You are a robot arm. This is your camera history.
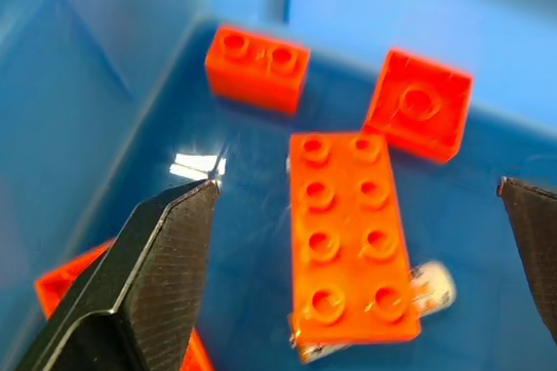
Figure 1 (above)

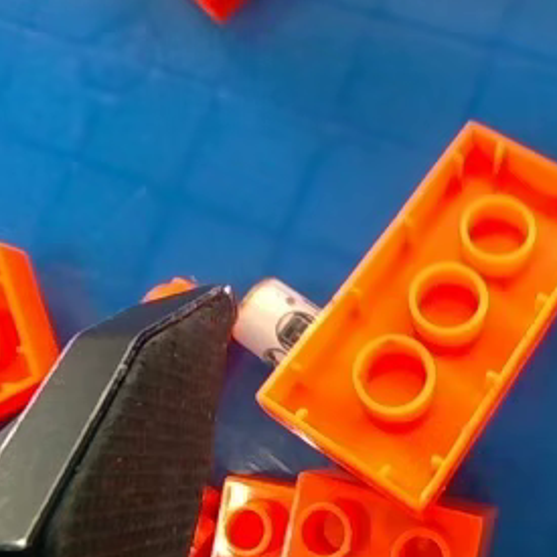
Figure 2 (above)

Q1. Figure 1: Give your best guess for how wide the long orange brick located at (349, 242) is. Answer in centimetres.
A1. 3.2 cm

